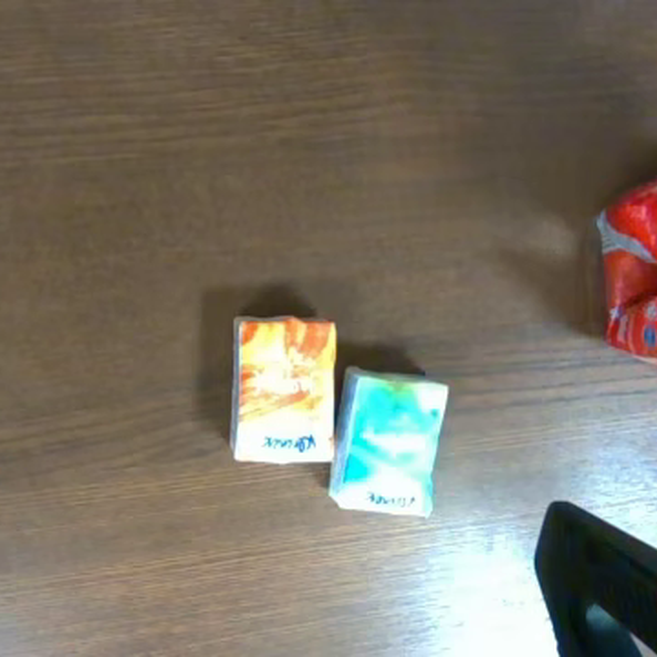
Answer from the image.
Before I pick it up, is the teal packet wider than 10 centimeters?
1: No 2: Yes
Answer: 1
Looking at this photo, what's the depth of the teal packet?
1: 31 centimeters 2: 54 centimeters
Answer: 1
